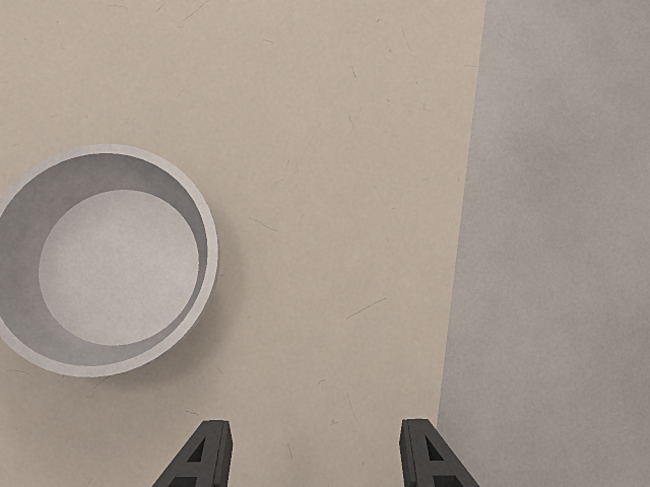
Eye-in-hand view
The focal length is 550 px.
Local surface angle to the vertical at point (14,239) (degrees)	17
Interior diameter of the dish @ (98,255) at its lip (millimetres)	75
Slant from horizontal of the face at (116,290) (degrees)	0
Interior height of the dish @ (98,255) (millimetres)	21
